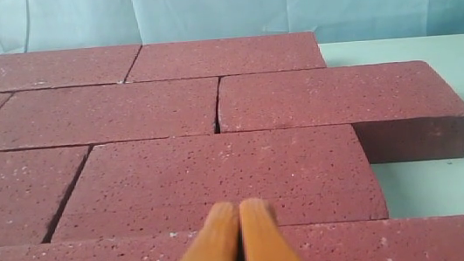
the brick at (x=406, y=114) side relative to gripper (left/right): right
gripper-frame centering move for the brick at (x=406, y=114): right by 15.5 cm, down by 6.5 cm
